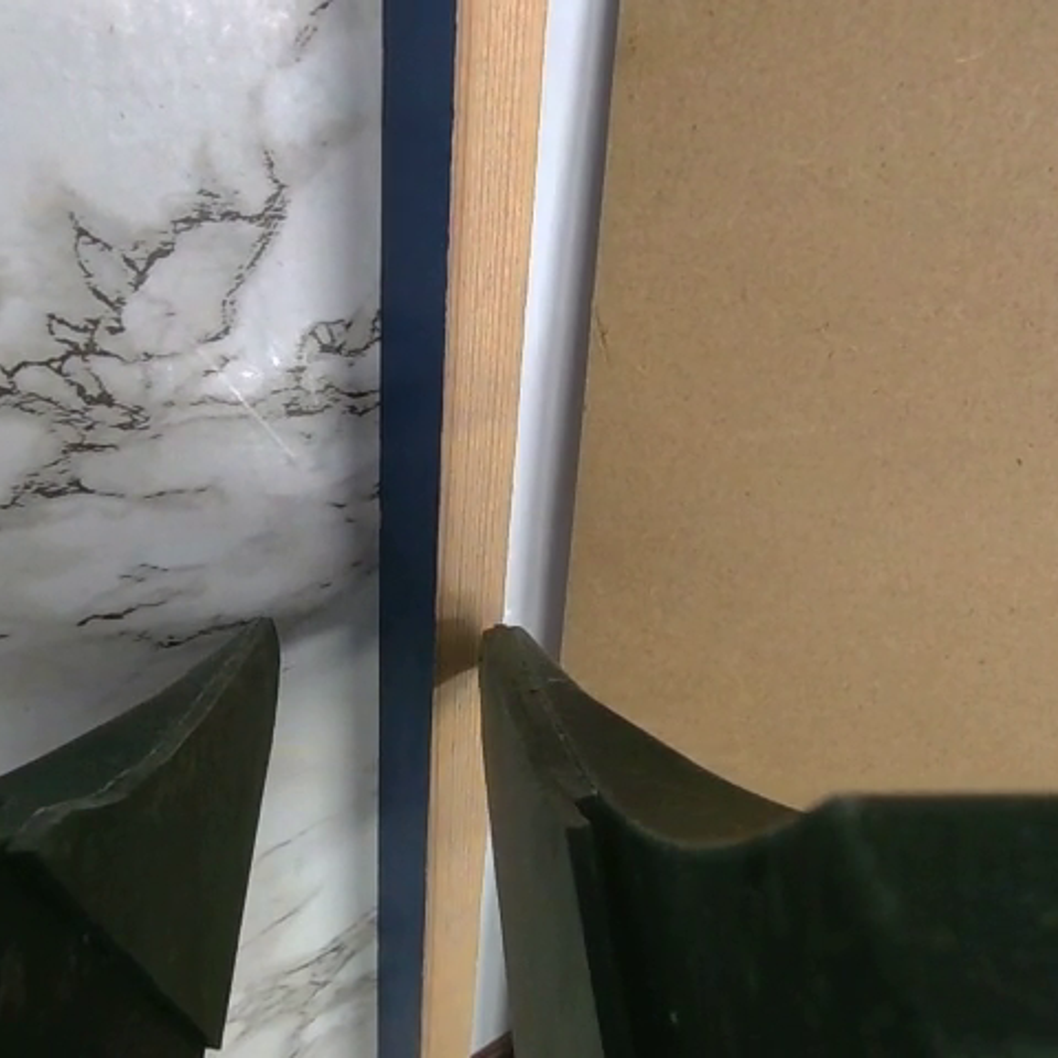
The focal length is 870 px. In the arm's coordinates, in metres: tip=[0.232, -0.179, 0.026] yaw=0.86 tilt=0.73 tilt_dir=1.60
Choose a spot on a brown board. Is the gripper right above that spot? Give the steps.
Brown board: at (847, 549)
Where the gripper would land: (343, 615)
Offset right in the image ≈ 0.099 m
Offset up in the image ≈ 0.003 m
Image right, in the arm's axes = (cos(yaw), sin(yaw)) = (cos(0.86), sin(0.86)) = (0.652, 0.758)
Image up, in the arm's axes = (-sin(yaw), cos(yaw)) = (-0.758, 0.652)
Move = offset right · image right + offset up · image up = 0.099 · (0.652, 0.758) + 0.003 · (-0.758, 0.652) = (0.062, 0.077) m
Goal = tip + move = (0.232, -0.179) + (0.062, 0.077) = (0.294, -0.102) m
Distance to move = √(0.062² + 0.077²) = 0.099 m
Lined up (within 0.02 m)? 0.099 ≥ 0.02, so no
